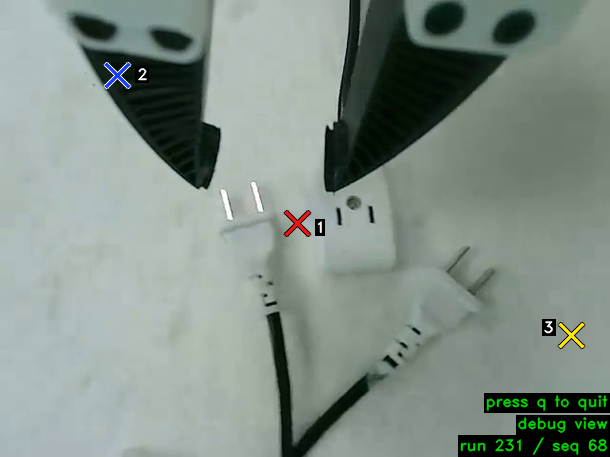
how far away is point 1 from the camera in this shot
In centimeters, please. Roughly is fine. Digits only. 18
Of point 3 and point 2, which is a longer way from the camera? point 3
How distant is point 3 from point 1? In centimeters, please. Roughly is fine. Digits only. 12
